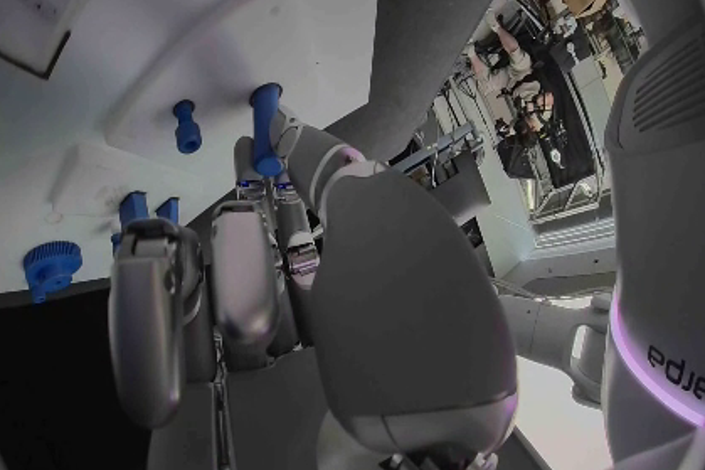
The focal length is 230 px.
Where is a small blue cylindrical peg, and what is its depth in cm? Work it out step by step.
Pixel: (189, 137)
Edge pixels: (181, 102), (191, 151)
Span in pixels = √((191 − 181)² + (151 − 102)²) = 50 px
Real span ≈ 2.2 cm
Depth = focal length × real span / span in pixels = 230 × 2.2 / 50 = 10.1 cm
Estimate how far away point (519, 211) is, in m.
2.805
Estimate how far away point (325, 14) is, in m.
0.108
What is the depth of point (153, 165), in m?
0.119
